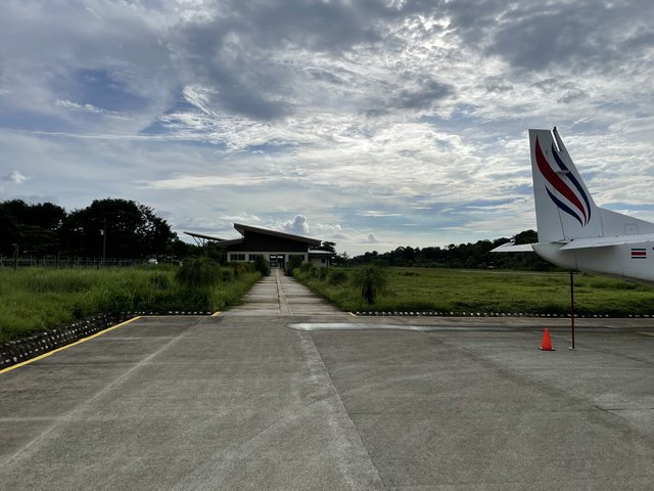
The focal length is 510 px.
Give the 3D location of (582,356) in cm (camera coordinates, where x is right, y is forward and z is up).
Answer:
(523, 1046, -227)

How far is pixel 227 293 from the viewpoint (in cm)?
2272

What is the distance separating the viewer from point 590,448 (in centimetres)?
505

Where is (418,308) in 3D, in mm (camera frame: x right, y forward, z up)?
(3404, 19047, -2339)

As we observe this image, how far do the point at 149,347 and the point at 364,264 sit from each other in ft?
39.3

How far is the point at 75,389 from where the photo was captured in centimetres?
728

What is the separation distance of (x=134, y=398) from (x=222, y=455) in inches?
102

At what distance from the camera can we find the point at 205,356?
10023mm

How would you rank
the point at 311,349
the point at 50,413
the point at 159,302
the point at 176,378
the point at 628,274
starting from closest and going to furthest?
the point at 50,413
the point at 176,378
the point at 311,349
the point at 628,274
the point at 159,302

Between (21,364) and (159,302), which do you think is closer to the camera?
(21,364)

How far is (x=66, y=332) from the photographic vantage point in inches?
480

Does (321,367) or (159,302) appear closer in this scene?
(321,367)

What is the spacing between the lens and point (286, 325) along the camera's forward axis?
14906 mm

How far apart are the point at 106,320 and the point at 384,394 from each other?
35.2 feet

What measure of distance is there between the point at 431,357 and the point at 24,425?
6.97m

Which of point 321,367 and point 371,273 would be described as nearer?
point 321,367

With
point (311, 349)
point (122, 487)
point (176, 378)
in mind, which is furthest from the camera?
point (311, 349)

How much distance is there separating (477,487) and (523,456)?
3.03 ft

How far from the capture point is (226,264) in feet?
202

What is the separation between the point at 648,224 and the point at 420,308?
7.77 metres

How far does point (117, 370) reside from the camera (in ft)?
28.1

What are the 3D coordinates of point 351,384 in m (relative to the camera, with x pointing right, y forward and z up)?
(0.37, 7.79, -2.11)

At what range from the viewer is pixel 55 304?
1410cm
